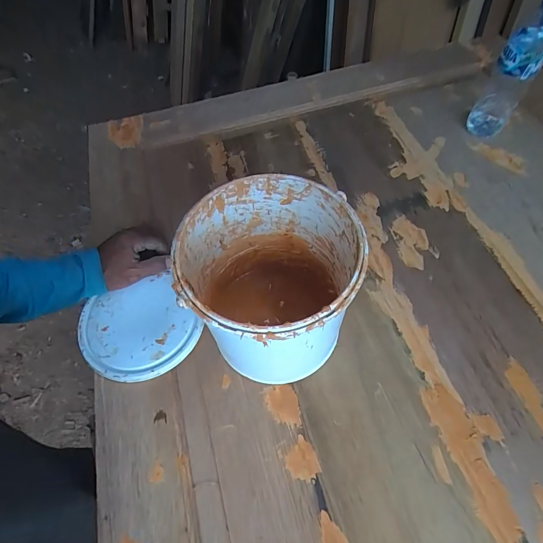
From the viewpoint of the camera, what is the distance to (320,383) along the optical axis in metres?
0.428

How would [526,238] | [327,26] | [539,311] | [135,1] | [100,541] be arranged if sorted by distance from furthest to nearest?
[327,26] > [135,1] > [526,238] > [539,311] > [100,541]

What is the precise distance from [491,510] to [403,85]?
0.785 m

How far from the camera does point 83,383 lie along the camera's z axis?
1.307 metres

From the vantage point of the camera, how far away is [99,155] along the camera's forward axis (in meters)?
0.681

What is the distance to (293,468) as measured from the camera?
383 millimetres

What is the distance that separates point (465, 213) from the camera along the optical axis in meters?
0.559

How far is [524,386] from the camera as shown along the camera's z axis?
419 millimetres

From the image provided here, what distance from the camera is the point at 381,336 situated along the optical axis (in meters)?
0.454

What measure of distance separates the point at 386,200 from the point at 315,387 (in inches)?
13.44

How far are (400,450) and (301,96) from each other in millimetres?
766

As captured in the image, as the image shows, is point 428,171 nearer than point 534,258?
No

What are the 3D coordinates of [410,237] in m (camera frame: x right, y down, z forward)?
(0.226, -0.055, 0.539)

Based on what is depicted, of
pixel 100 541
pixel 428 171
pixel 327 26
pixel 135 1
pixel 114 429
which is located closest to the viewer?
pixel 100 541

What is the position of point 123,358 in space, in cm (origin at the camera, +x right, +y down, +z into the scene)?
(-19.4, 11.4, 43.7)

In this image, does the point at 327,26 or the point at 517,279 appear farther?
the point at 327,26

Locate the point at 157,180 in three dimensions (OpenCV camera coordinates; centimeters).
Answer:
(-23.4, -18.7, 68.1)

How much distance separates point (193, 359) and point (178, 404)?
5.9 centimetres

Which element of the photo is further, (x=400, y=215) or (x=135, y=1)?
(x=135, y=1)

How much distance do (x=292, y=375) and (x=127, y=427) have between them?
0.698 feet

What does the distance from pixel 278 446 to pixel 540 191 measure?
0.608m

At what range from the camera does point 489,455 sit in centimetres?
38.3

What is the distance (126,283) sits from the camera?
48.2cm
